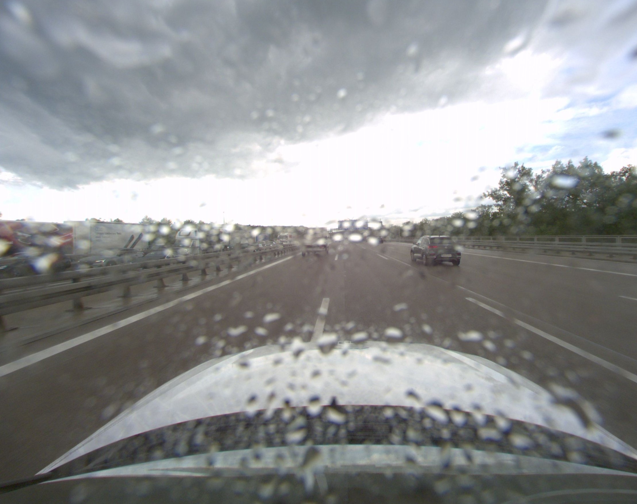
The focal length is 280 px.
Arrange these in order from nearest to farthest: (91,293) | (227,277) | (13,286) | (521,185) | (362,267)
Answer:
(13,286) → (91,293) → (227,277) → (362,267) → (521,185)

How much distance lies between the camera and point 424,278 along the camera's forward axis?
9.41 m

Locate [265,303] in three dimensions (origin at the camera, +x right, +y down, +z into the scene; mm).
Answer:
(-1206, 1164, 6714)

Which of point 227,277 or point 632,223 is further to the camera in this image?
point 632,223

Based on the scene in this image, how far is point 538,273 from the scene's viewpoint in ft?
33.3

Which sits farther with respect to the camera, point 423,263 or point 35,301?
point 423,263

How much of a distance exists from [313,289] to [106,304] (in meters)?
4.86

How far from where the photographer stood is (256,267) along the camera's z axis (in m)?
15.1

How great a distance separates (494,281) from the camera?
8.61 m

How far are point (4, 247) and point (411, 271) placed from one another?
1084 inches

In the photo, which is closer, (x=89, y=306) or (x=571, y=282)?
(x=89, y=306)

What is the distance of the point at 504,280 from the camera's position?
28.6 feet

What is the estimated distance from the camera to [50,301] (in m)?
5.52

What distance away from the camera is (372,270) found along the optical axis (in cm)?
1243

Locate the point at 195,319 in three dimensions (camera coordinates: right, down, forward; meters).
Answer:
(-2.28, 1.24, 5.57)

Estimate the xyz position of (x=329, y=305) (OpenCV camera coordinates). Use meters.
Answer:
(0.28, 1.15, 6.26)

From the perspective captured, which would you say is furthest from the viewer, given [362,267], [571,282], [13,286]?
[362,267]

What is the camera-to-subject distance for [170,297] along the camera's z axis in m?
7.67

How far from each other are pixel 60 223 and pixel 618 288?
114 feet

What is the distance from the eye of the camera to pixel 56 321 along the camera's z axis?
5447 millimetres

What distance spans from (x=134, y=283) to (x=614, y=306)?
11035mm

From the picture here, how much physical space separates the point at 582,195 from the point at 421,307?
5570 cm

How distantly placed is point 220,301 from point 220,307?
0.80m
